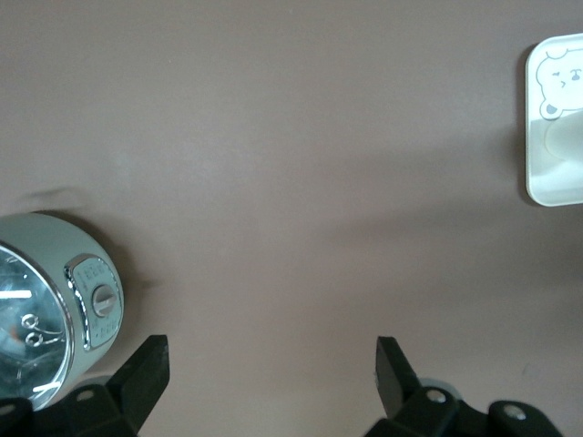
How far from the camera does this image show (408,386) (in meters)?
0.114

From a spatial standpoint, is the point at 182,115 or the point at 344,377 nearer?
the point at 182,115

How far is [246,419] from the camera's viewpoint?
1.862 feet

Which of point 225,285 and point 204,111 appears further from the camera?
point 225,285

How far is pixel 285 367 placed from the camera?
55.0cm

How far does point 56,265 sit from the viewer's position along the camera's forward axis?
0.412 m

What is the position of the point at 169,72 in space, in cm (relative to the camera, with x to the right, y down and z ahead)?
(-17.0, -20.6, 48.0)

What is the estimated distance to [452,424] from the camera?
0.313 ft

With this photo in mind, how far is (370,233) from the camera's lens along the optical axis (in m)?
0.512

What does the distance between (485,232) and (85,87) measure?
602 mm

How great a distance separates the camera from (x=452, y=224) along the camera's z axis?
0.507 metres

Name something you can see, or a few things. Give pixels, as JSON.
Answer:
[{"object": "pale green cooker", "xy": [56, 309]}]

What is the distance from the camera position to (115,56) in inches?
18.84

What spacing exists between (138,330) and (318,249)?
0.307 metres

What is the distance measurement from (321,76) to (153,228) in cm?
32.3

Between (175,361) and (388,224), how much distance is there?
392 mm

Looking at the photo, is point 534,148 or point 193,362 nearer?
point 534,148

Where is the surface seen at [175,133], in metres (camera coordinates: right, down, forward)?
(-0.167, -0.125, 0.494)
